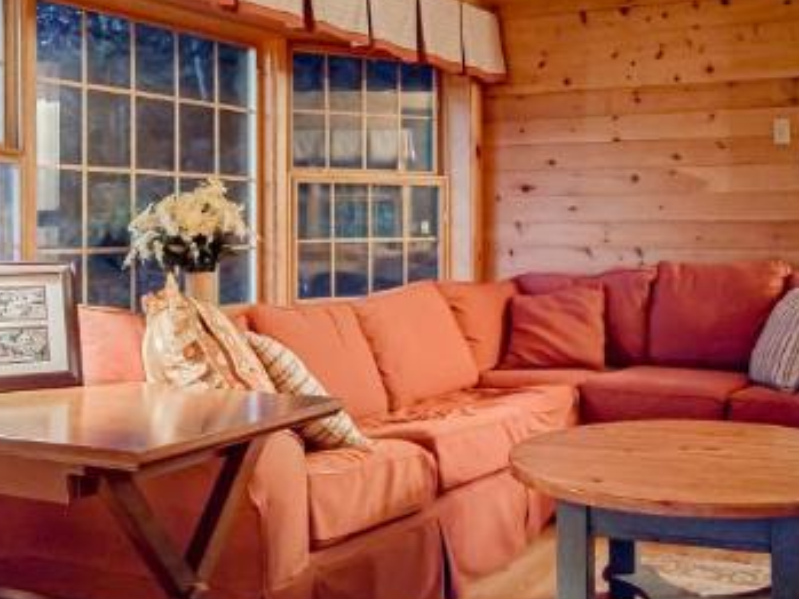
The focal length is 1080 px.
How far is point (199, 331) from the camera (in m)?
2.707
